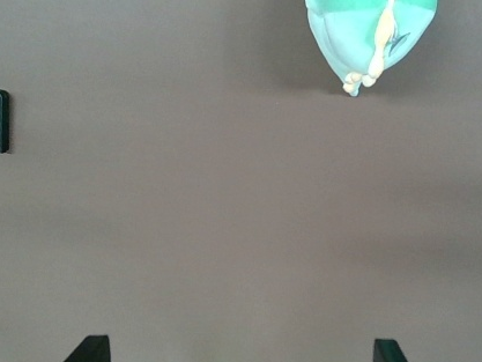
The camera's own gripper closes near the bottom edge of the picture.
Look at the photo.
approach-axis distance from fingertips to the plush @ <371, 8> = 236 millimeters
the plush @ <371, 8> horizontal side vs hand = Right
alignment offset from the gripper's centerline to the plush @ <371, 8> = 94 millimeters right and 185 millimeters up
